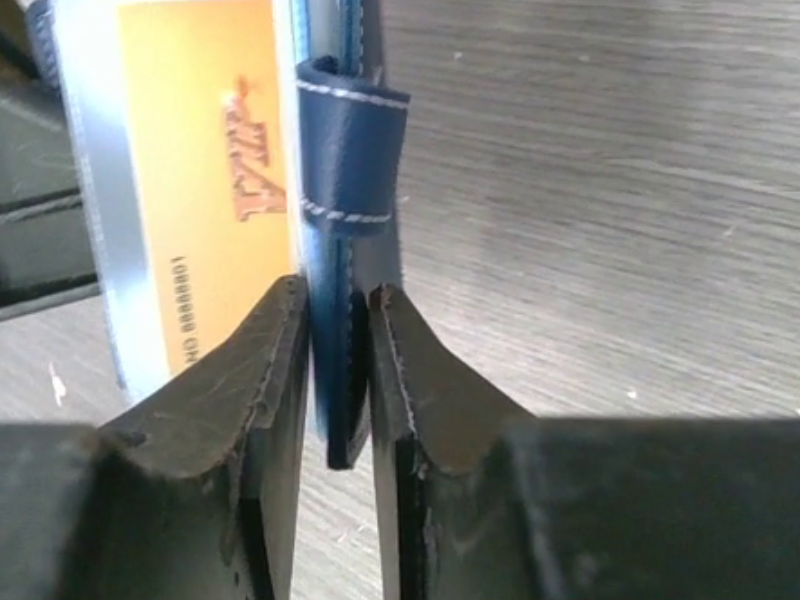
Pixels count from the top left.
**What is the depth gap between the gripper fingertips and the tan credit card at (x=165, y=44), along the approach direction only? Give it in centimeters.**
About 4.1 centimeters.

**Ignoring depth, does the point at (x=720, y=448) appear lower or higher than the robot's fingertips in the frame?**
Lower.

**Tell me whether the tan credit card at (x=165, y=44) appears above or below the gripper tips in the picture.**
Above.

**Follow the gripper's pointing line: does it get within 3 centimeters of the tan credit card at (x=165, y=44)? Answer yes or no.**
no

